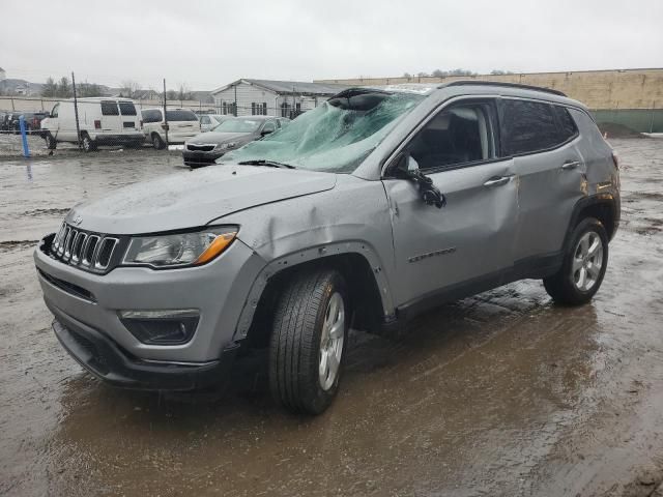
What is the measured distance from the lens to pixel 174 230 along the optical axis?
101 inches

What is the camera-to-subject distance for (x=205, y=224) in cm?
258

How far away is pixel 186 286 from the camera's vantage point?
8.20 feet

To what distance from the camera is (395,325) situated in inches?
129

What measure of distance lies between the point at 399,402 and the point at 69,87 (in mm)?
49670

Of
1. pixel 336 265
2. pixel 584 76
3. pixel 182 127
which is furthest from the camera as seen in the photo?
pixel 584 76

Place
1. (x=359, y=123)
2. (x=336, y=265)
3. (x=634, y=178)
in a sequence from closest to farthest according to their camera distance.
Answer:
(x=336, y=265) → (x=359, y=123) → (x=634, y=178)

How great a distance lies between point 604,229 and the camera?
4.94m

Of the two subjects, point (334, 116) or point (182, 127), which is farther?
point (182, 127)

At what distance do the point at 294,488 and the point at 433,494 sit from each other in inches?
24.1

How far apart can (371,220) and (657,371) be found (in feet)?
7.31

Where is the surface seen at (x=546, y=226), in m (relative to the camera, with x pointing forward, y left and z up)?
(4.23, -1.63, 0.17)

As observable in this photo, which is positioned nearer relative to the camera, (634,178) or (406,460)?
(406,460)

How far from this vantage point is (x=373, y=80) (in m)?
69.1

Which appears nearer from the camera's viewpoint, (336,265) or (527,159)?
(336,265)

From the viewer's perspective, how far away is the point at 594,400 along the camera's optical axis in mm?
3291

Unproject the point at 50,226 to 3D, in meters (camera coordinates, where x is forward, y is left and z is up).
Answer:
(7.96, 4.01, 0.32)

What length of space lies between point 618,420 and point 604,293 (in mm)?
2437

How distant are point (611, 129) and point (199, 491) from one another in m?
43.5

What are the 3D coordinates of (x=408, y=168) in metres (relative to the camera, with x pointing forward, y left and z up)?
(3.33, -0.46, 0.48)

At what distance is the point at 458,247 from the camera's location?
3539 millimetres

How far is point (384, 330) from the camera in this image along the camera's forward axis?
327 centimetres

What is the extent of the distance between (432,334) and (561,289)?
1.31 meters
